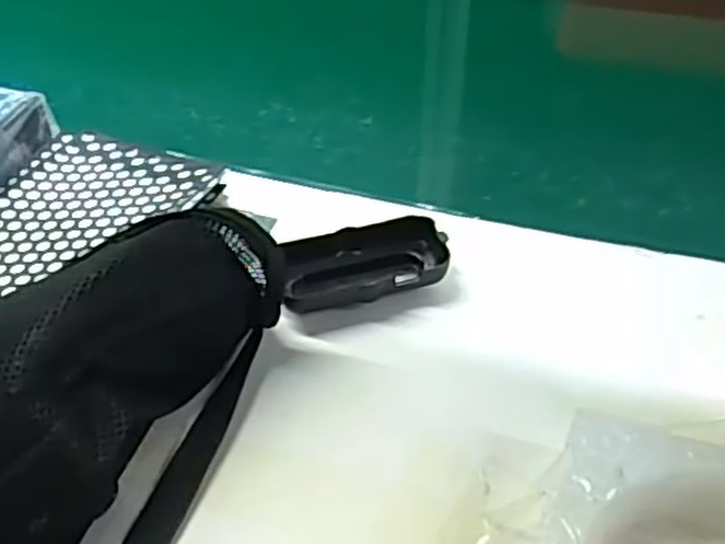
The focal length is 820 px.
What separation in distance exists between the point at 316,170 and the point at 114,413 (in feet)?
0.956

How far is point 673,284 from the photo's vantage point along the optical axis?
50.7 centimetres

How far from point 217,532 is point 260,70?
0.680 m

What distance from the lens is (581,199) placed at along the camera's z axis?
1.950 feet

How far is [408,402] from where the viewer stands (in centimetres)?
44.8

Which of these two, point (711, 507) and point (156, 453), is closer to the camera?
point (711, 507)

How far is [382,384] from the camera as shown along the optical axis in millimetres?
456

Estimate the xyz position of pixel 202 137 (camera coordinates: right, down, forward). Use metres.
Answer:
(-0.130, -0.108, 0.659)

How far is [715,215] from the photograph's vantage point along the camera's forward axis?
0.572 metres

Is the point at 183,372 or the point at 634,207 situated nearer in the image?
the point at 183,372

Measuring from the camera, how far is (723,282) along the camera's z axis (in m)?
0.509

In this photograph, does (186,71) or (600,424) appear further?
(186,71)

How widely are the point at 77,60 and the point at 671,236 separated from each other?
26.81 inches

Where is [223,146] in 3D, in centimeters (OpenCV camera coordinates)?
(-11.1, -9.9, 64.8)

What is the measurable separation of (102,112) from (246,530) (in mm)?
429

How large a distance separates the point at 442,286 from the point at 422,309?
0.077 ft

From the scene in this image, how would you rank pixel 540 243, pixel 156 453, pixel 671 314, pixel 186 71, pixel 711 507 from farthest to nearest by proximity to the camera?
pixel 186 71
pixel 540 243
pixel 671 314
pixel 156 453
pixel 711 507

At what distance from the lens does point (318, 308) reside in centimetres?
48.7

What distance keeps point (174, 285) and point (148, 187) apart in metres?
0.171

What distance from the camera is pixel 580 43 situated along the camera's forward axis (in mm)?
894

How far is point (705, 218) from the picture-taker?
0.572 meters

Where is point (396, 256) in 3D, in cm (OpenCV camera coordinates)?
(2.1, -0.9, 52.4)

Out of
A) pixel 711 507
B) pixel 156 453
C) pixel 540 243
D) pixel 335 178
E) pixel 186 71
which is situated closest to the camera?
pixel 711 507
